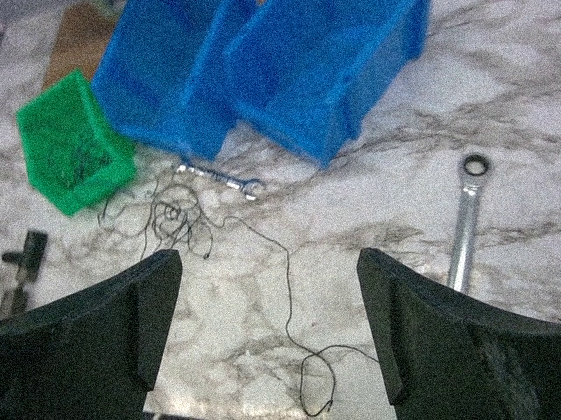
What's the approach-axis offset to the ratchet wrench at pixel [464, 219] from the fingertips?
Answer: 143 mm
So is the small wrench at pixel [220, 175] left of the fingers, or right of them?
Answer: Left
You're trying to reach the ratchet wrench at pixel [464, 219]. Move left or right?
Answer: Right
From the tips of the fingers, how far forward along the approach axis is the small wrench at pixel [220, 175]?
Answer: 256 mm
